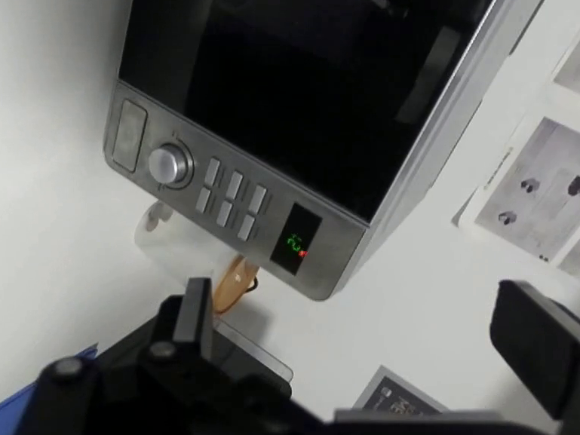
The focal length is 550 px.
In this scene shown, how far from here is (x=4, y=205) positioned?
40.6 centimetres

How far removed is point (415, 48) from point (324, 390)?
74.0cm

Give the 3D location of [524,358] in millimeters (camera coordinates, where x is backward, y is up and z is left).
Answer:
(-152, -38, -63)

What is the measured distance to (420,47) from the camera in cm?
30.1

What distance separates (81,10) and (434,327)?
0.628 meters

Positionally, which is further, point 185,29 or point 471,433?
point 185,29

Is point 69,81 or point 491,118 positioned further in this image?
point 491,118

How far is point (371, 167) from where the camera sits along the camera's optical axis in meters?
0.339

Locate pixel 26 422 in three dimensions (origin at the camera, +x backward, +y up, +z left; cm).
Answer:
(-8.9, -3.4, 4.4)

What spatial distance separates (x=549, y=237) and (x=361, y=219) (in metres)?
0.432

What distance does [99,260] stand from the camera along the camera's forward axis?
56.2cm

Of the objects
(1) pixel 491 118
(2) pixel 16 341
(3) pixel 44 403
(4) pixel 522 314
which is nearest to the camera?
(3) pixel 44 403

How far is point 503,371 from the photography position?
2.544 feet

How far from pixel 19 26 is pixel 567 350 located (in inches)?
13.59

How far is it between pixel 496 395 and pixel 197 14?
2.207 ft

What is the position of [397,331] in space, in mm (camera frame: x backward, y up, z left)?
(-832, -171, -160)

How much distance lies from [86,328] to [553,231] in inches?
22.16

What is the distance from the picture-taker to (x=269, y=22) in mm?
346

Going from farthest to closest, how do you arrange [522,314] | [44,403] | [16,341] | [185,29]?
1. [16,341]
2. [185,29]
3. [522,314]
4. [44,403]

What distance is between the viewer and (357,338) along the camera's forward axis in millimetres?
870

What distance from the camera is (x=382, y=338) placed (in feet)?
2.784

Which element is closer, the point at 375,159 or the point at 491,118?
the point at 375,159

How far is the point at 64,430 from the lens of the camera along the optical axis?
87 mm
